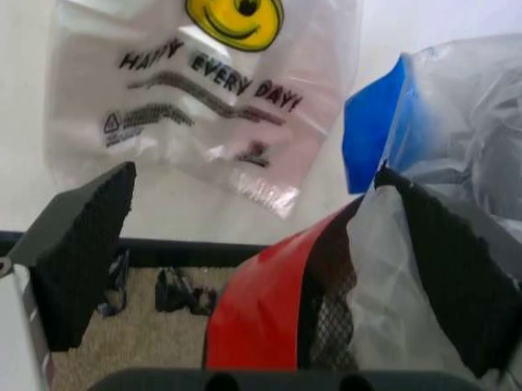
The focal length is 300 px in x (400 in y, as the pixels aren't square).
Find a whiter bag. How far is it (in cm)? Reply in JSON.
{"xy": [206, 62], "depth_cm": 31.4}
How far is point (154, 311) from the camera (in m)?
0.473
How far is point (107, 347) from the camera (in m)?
0.414
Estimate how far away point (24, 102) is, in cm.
30.0
